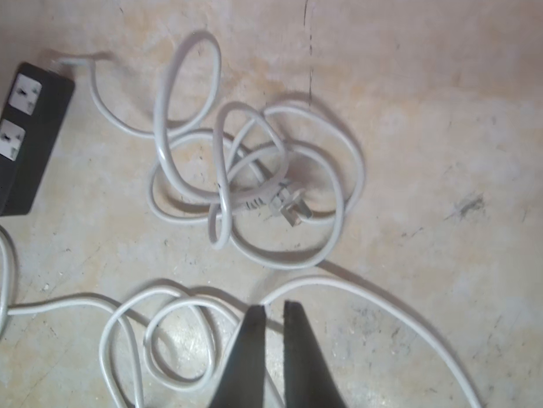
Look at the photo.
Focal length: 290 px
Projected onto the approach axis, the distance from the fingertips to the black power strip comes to 23.6 centimetres.
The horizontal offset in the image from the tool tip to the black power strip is 26.8 centimetres to the left.
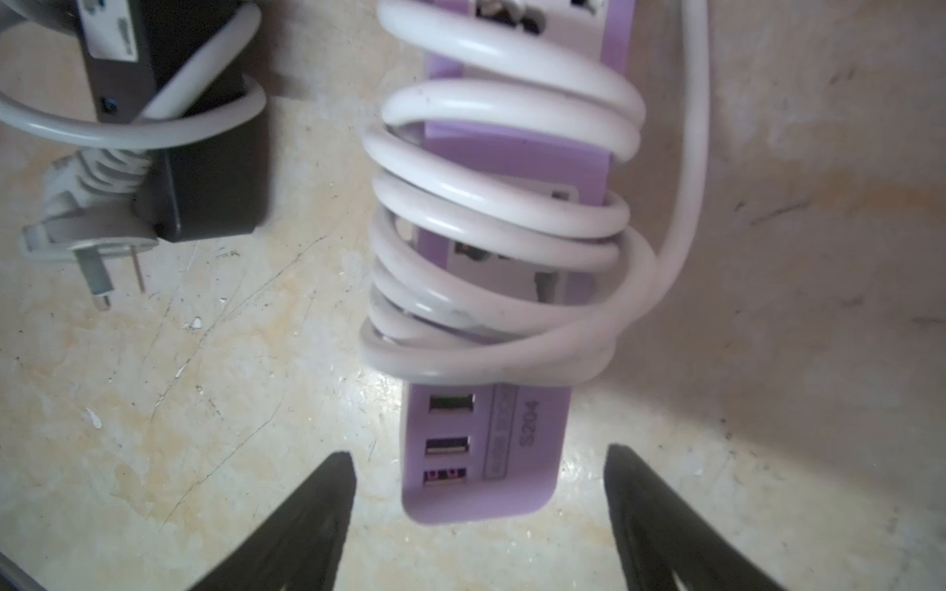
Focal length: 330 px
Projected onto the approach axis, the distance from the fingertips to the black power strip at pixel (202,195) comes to 7.5 centimetres.
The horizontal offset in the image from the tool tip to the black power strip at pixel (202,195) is 11.4 centimetres to the left.
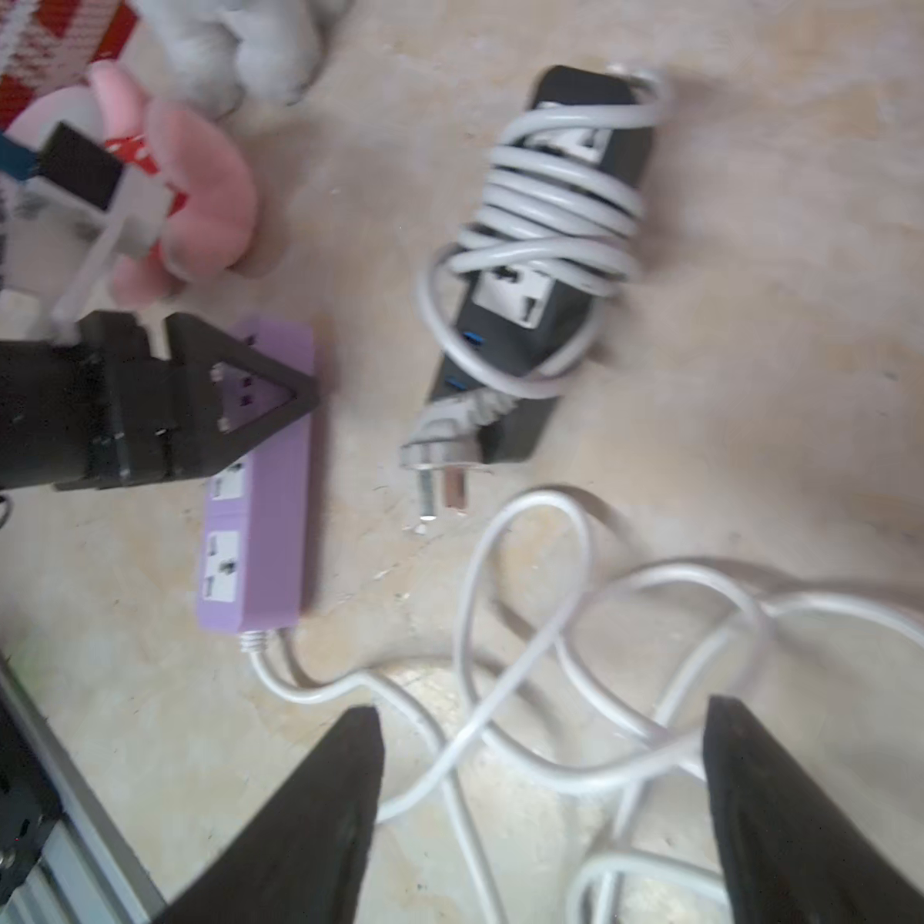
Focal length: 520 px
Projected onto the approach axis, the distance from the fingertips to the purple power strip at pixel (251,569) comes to 15.1 centimetres.
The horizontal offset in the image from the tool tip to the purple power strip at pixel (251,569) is 15.0 centimetres to the left.
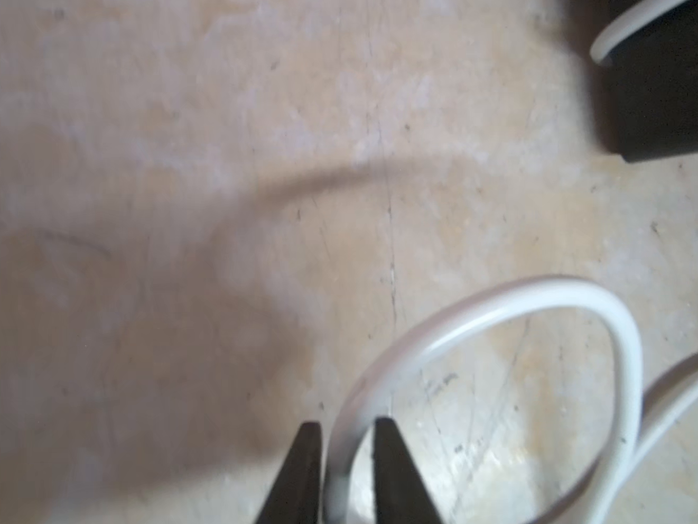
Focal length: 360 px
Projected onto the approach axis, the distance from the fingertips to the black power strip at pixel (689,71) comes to 8.6 centimetres.
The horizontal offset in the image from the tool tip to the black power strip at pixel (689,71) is 13.2 centimetres to the right.
